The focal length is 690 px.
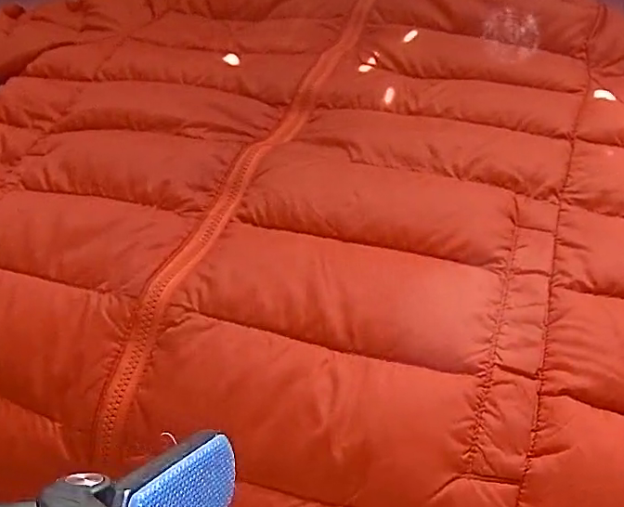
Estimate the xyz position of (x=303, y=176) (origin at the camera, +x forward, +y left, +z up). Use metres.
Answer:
(0.330, 0.005, 0.036)

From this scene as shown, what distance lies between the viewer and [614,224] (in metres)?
0.298

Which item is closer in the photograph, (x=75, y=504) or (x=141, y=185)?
(x=75, y=504)

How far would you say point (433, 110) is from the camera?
38.0 cm

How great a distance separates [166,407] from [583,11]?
38.9 cm

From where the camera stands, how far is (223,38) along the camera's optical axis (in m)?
0.480

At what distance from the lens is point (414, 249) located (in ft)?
0.960

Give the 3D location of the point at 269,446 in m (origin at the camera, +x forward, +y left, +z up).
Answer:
(0.237, 0.016, -0.066)

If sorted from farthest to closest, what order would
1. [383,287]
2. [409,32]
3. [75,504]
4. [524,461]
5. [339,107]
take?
[409,32] → [339,107] → [383,287] → [524,461] → [75,504]

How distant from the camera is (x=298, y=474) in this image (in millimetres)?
230

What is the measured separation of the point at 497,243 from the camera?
0.947 ft

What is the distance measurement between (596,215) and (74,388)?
0.242 meters

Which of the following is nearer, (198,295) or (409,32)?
(198,295)

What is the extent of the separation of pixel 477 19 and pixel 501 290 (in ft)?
0.842

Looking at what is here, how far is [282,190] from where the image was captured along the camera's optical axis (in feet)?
1.057

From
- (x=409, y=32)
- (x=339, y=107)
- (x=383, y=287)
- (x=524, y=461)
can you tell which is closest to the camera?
(x=524, y=461)

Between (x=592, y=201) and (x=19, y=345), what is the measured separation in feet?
0.887

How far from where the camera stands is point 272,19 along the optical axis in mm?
498

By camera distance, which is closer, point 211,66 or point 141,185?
point 141,185

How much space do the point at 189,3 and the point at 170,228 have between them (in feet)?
0.936

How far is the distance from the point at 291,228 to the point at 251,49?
0.201 metres

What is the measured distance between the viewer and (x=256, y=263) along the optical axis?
0.287 metres

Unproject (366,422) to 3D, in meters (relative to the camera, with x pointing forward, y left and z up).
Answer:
(0.233, -0.018, -0.058)
